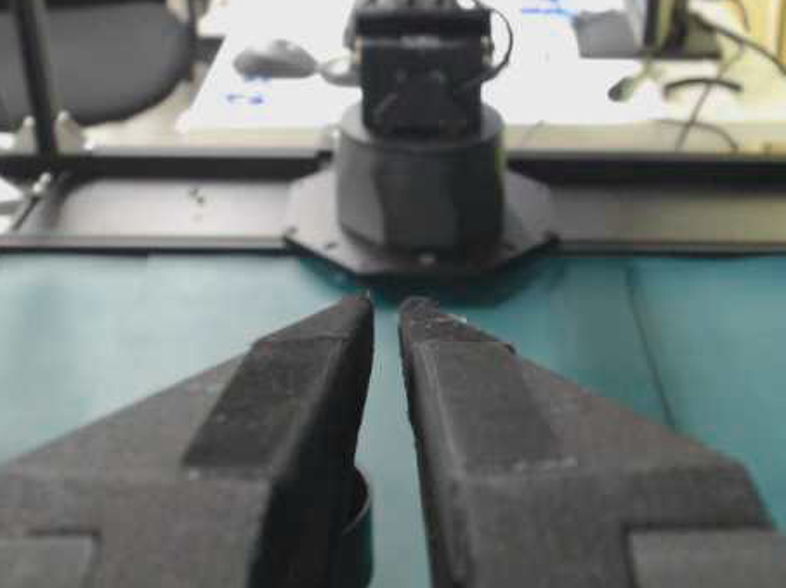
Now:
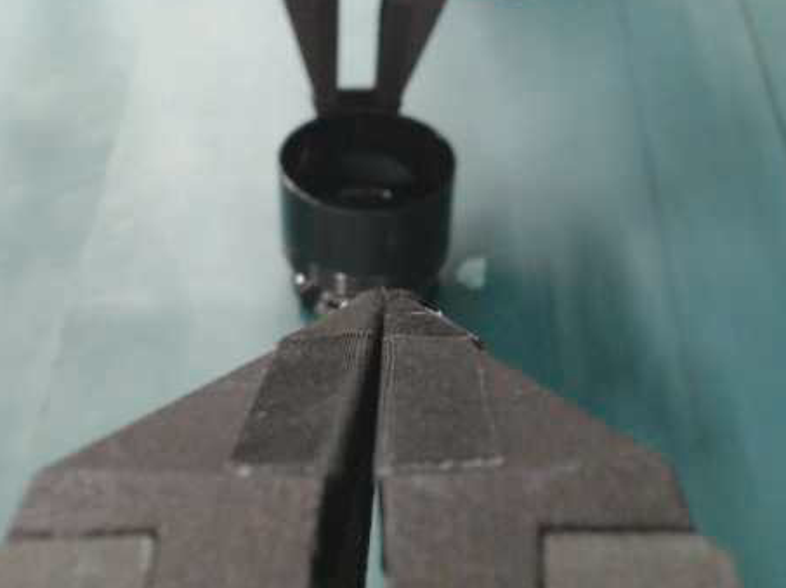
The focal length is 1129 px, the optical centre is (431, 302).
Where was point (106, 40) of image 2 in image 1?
[72, 371]
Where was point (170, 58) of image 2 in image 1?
[131, 389]
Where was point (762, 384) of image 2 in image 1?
out of view
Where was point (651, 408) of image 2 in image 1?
out of view
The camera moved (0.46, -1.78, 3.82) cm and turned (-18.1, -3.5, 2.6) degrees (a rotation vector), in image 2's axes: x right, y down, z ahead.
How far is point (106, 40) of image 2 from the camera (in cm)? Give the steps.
Same point in image 1: (72, 371)
Lens distortion: small
With the camera's turn undone = (72, 371) rotated by (18.1, 3.5, -2.6) degrees = (133, 25)
Parallax in x = 133 - 106 = 27 px
Pixels from centre = 133 - 431 = -298 px
Depth = (focal length * move right - pixels from centre * move ahead) / parallax = (1129 * 0.46 - (-298) * 3.82) / 27 = (519.34 - (-1138.36)) / 27 = 1657.7 / 27 = 61.4 cm
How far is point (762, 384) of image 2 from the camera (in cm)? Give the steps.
Same point in image 1: out of view, so can't triangulate
Depth ~ 43.9 cm
